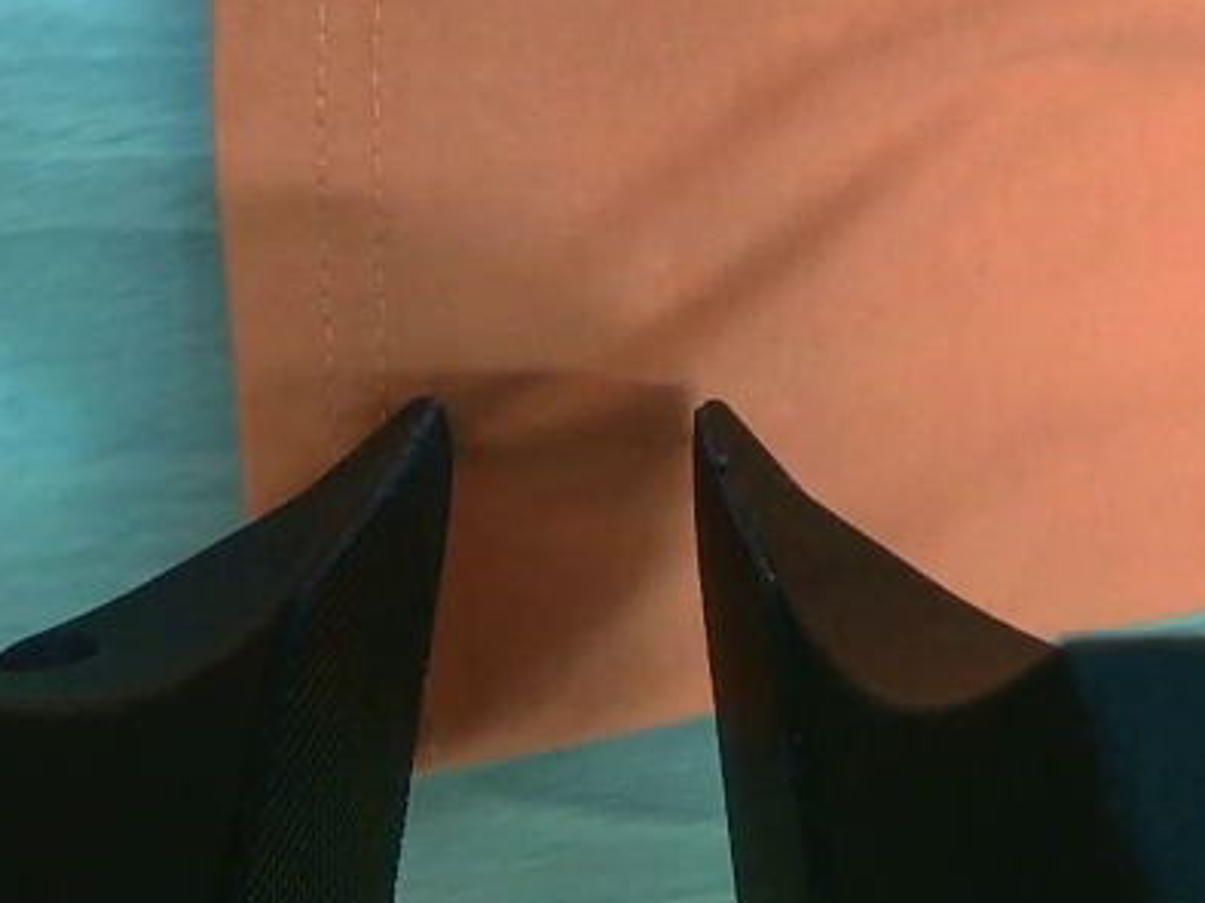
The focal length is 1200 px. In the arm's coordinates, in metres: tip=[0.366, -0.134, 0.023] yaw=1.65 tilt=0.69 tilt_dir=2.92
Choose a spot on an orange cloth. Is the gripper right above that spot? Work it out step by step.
Orange cloth: pixel (955, 1)
Going straight down, the gripper lands at: (551, 410)
Gap right in the picture ≈ 0.053 m
Gap up in the picture ≈ 0.052 m
Picture right, in the arm's axes = (cos(yaw), sin(yaw)) = (cos(1.65), sin(1.65)) = (-0.079, 0.997)
Picture up, in the arm's axes = (-sin(yaw), cos(yaw)) = (-0.997, -0.079)
Move = gap right × picture right + gap up × picture up = 0.053 × (-0.079, 0.997) + 0.052 × (-0.997, -0.079) = (-0.056, 0.049) m
Target = tip + move = (0.366, -0.134) + (-0.056, 0.049) = (0.310, -0.085) m
Distance to move = √((-0.056)² + 0.049²) = 0.074 m
Lined up (within 0.02 m)? 0.074 ≥ 0.02, so no
